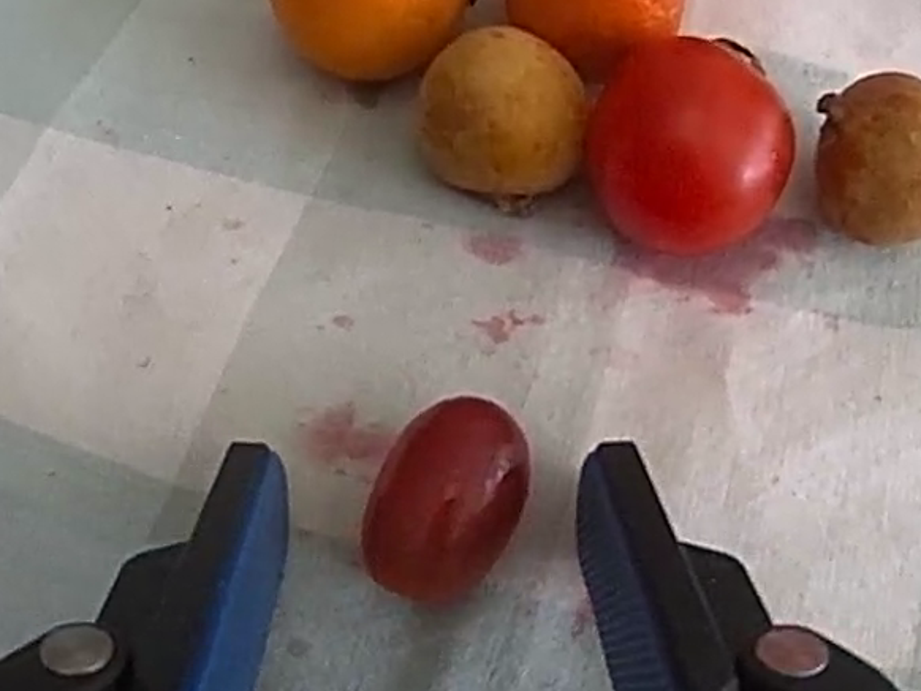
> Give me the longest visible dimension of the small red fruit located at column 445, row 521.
2.8 centimeters
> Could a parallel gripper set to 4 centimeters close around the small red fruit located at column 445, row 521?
yes
